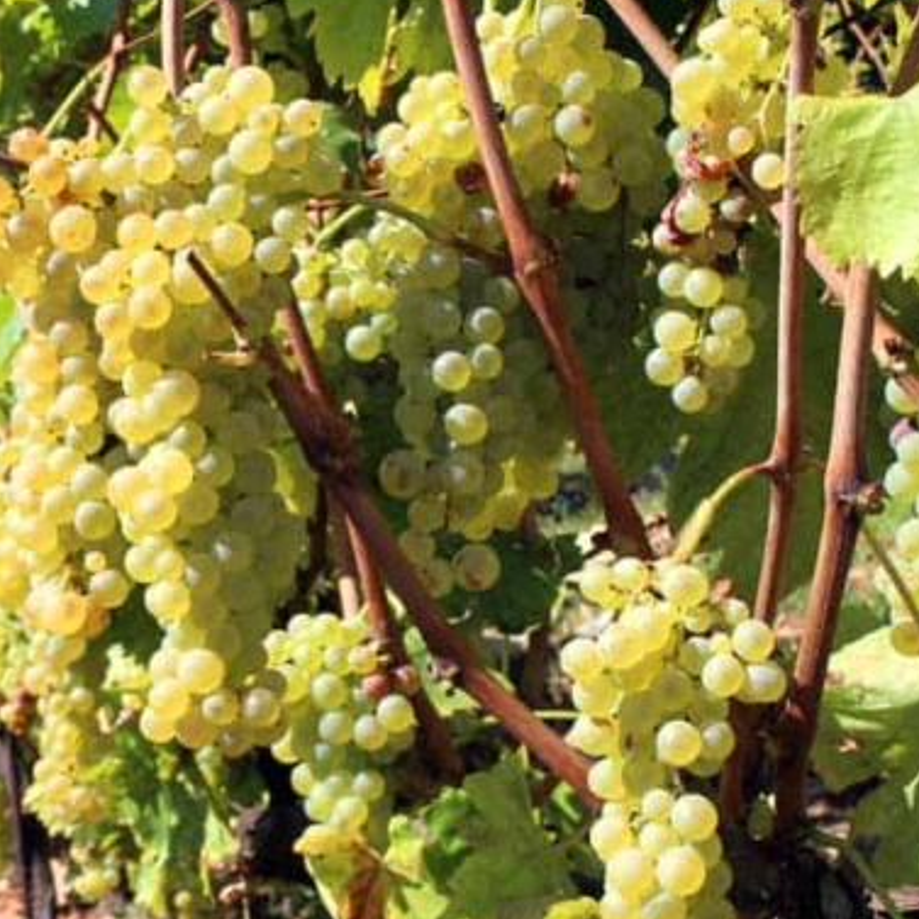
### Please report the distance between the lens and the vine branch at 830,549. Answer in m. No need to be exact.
0.71

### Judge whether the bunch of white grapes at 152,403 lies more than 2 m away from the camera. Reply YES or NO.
NO

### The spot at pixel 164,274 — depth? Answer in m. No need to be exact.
0.75

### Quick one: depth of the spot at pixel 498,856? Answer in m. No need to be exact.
0.83

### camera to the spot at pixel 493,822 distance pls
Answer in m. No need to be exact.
0.83

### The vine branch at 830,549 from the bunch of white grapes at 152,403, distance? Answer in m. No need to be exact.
0.23

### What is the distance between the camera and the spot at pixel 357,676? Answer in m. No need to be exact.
0.89

